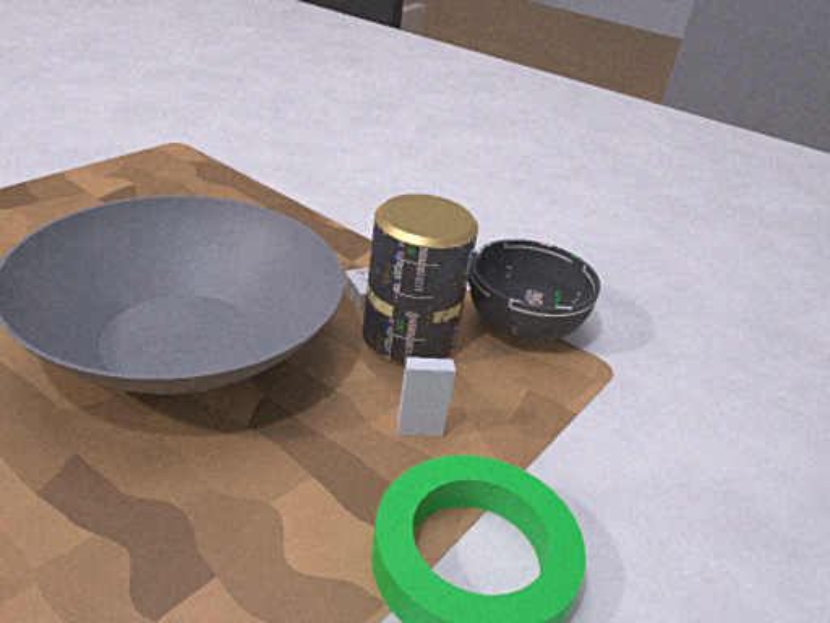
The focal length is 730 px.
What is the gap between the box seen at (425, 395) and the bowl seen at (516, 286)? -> 9.8 cm
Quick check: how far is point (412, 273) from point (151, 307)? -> 21.0 cm
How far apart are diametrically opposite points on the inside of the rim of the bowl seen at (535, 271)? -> 9.7 cm
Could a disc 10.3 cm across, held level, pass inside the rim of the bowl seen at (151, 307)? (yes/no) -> yes
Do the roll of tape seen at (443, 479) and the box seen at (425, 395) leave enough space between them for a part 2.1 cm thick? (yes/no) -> yes
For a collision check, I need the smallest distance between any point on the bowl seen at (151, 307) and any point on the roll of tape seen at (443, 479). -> 10.1 cm
